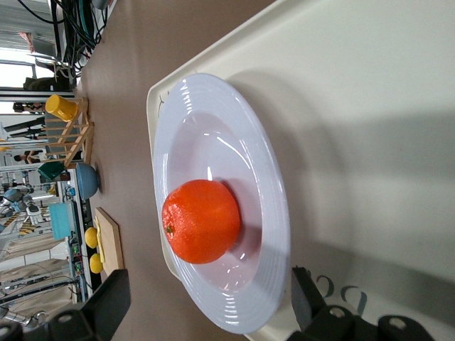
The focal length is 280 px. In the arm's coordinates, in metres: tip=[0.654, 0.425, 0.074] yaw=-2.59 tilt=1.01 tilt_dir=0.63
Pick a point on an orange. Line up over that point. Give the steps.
Orange: pixel (201, 216)
Going straight down, the gripper lands at: (261, 254)
Error right in the image ≈ -0.056 m
Error up in the image ≈ 0.013 m
Image right, in the arm's axes = (cos(yaw), sin(yaw)) = (cos(-2.59), sin(-2.59)) = (-0.852, -0.524)
Image up, in the arm's axes = (-sin(yaw), cos(yaw)) = (0.524, -0.852)
Move = error right × image right + error up × image up = -0.056 × (-0.852, -0.524) + 0.013 × (0.524, -0.852) = (0.055, 0.018) m
Target = tip + move = (0.654, 0.425) + (0.055, 0.018) = (0.709, 0.443) m
Distance to move = √(0.055² + 0.018²) = 0.058 m
Lined up already (within 0.02 m)? 0.058 ≥ 0.02, so no
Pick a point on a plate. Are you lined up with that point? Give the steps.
Plate: pixel (210, 136)
Going straight down, the gripper lands at: (261, 254)
Error right in the image ≈ -0.100 m
Error up in the image ≈ 0.073 m
Image right, in the arm's axes = (cos(yaw), sin(yaw)) = (cos(-2.59), sin(-2.59)) = (-0.852, -0.524)
Image up, in the arm's axes = (-sin(yaw), cos(yaw)) = (0.524, -0.852)
Move = error right × image right + error up × image up = -0.100 × (-0.852, -0.524) + 0.073 × (0.524, -0.852) = (0.123, -0.010) m
Target = tip + move = (0.654, 0.425) + (0.123, -0.010) = (0.777, 0.415) m
Distance to move = √(0.123² + (-0.010)²) = 0.123 m
Lined up (within 0.02 m)? 0.123 ≥ 0.02, so no
